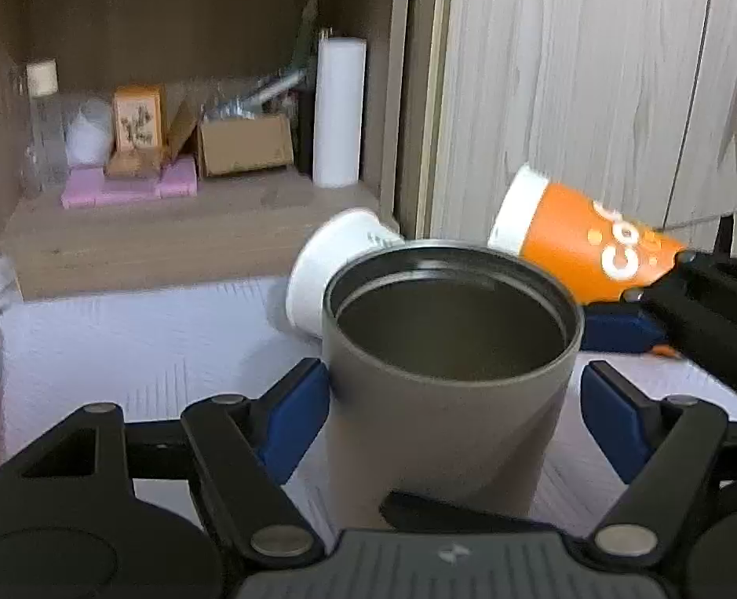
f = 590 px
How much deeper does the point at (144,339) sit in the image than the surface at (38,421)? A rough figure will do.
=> about 0.06 meters
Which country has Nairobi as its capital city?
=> Kenya
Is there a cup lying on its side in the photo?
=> Yes, there is a cup lying on its side.
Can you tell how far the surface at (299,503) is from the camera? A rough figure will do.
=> about 0.23 meters
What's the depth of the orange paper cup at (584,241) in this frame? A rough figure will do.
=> about 0.29 meters
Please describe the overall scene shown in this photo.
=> A robotic gripper with black jaws and blue pads is positioned around an open, taupe metal cup on a pale surface. Two paper cups, one white and one orange, lie tipped over behind it. In the background, a wooden shelf holds a white cylinder, small boxes and other assorted items.
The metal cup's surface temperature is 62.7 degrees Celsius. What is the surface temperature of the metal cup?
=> The surface temperature of the metal cup is 62.7 degrees Celsius.
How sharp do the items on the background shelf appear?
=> The items on the background shelf appear somewhat soft and lacking in fine detail.
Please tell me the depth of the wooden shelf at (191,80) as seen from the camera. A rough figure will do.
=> about 0.79 meters
